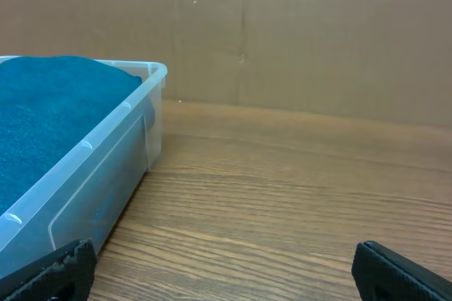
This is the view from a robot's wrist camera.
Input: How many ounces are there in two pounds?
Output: There are 32 ounces in two pounds.
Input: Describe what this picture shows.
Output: A clear plastic bin holding something blue-green and fuzzy sits on a brown wood-grain table, with a plain tan surface behind it and dark gripper fingers at the bottom corners.
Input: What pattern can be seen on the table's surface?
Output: The table has a streaky wood grain pattern.
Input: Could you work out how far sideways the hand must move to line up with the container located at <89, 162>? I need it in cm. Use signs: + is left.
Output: +10.9
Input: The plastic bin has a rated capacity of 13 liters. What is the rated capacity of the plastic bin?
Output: 13 liters
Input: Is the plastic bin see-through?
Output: Yes, it is.
